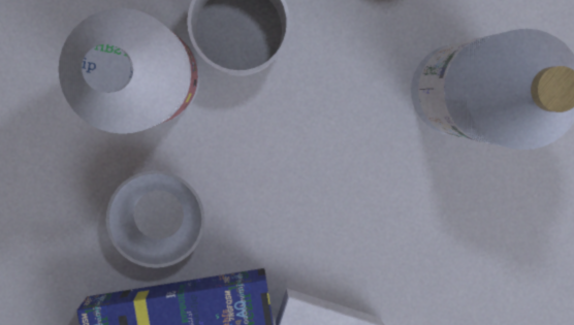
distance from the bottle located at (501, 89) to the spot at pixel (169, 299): 37 cm.
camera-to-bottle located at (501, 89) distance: 67 cm.
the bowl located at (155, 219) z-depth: 92 cm.
